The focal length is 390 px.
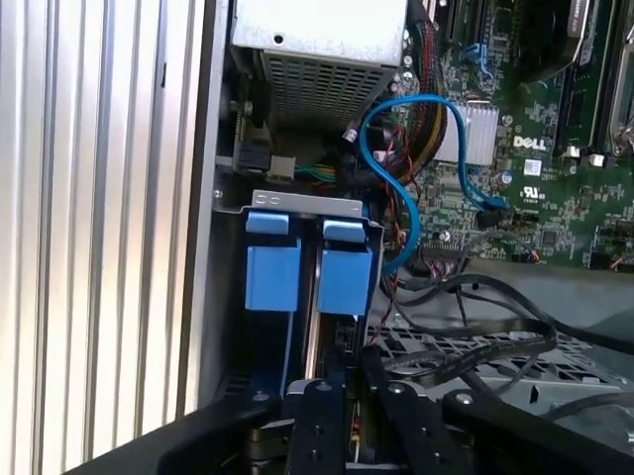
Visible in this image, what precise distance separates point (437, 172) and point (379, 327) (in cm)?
12.5

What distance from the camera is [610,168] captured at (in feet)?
1.010

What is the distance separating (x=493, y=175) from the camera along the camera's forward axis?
30.0 centimetres

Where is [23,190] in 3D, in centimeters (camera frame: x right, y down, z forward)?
(-22.1, -4.0, 29.3)

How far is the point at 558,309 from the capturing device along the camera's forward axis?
328 millimetres

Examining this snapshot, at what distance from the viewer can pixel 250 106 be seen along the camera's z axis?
0.171 m

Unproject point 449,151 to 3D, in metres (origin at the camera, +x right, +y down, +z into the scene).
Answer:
(0.099, -0.068, 0.291)

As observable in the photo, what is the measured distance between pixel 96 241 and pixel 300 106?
0.198 meters

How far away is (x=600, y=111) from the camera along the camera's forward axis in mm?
278

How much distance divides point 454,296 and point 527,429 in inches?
9.52

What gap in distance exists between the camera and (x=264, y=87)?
0.182m

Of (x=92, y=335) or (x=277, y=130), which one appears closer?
(x=277, y=130)

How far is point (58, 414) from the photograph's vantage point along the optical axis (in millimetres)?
309

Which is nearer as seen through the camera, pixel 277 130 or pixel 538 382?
pixel 538 382

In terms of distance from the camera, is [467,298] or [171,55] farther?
[467,298]

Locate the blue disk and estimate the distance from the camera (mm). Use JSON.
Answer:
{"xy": [342, 278], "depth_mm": 160}

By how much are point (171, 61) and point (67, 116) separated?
0.288 ft

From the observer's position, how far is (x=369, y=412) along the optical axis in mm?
110
